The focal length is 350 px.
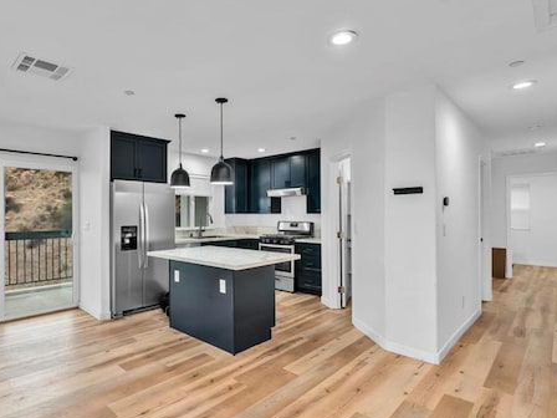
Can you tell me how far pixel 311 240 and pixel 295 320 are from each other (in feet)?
5.30

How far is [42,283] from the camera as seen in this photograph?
490 centimetres

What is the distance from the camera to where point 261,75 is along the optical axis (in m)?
2.96

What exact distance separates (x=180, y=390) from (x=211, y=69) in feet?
8.33

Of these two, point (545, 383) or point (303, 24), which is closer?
point (303, 24)

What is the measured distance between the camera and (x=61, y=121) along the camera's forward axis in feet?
13.3

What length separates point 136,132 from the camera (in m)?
4.65

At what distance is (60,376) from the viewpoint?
275cm

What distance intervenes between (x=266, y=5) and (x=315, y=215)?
482cm

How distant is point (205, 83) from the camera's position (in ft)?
10.1

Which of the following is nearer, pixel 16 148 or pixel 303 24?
pixel 303 24

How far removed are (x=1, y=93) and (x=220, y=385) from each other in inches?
130

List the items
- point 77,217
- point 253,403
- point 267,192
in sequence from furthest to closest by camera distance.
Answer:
point 267,192 → point 77,217 → point 253,403

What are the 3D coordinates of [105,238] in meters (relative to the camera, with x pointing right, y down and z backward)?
(-2.29, 0.39, -4.38)

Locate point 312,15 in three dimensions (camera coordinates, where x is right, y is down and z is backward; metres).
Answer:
(0.19, -1.13, -2.12)

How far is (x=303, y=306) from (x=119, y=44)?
4072mm

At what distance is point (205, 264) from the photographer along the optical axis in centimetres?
336

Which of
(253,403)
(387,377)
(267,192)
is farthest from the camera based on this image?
(267,192)

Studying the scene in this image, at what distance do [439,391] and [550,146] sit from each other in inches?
229

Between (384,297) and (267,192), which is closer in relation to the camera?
(384,297)

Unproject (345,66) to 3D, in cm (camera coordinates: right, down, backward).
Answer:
(50, -112, -288)

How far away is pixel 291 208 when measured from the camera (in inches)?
271

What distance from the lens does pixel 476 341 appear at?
3.98m
